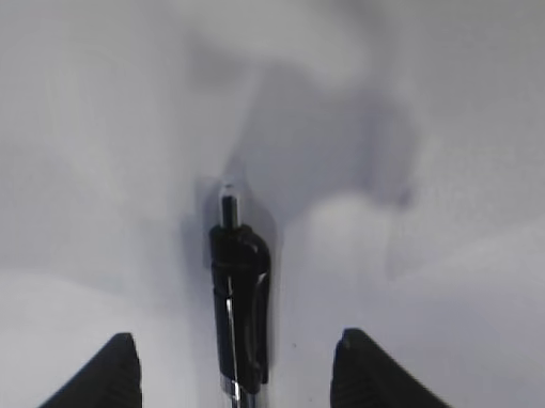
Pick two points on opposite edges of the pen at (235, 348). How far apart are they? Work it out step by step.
Real size: about 1.5 cm
Endpoints: (217, 350), (268, 347)
Size in the image = sqrt((268 - 217)^2 + (350 - 347)^2) = 51 px
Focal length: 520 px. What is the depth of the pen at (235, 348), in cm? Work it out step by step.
Distance = focal length * real size / size in the image = 520 * 1.5 / 51 = 15.3 cm
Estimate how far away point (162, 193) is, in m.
0.141
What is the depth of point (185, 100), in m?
0.131
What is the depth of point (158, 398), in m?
0.165
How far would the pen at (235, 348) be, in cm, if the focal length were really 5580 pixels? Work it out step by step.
Distance = focal length * real size / size in the image = 5580 * 1.5 / 51 = 164.1 cm
